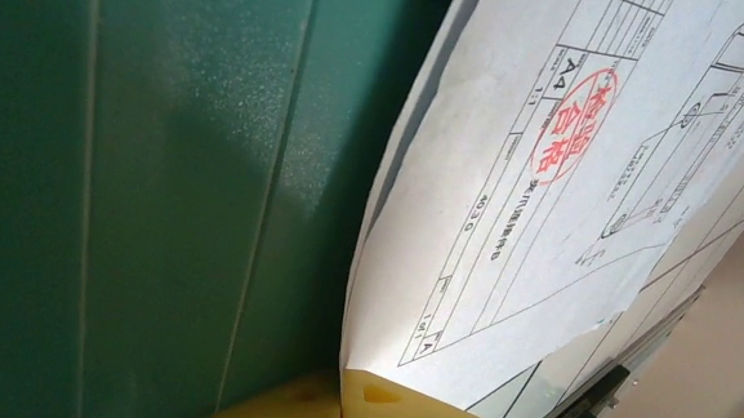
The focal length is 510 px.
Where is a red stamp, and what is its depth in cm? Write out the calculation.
Position in the image: (579, 116)
Endpoints: (537, 181), (611, 68)
Apparent size = sqrt((611 - 537)^2 + (181 - 68)^2) = 135 px
Actual size ≈ 2.5 cm
Distance from the camera = focal length * actual size / apparent size = 510 * 2.5 / 135 = 9.4 cm
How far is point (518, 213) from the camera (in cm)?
10.8
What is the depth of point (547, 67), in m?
0.083
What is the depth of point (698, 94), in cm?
14.2
